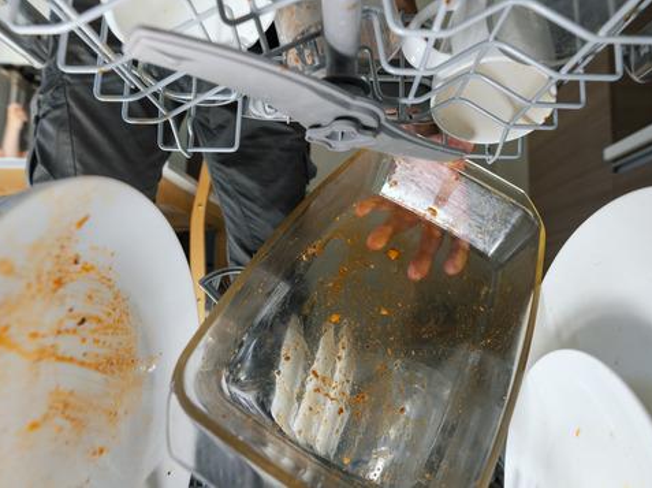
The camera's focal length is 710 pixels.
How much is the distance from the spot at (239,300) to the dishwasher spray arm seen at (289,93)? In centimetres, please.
43.2 cm.

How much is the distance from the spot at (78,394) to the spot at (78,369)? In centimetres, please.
3.1 cm.

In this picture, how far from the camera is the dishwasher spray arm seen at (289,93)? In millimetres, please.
682 mm.

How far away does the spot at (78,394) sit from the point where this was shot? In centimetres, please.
91.2 cm.

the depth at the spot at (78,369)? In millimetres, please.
912 mm.

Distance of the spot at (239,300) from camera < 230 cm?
Yep.

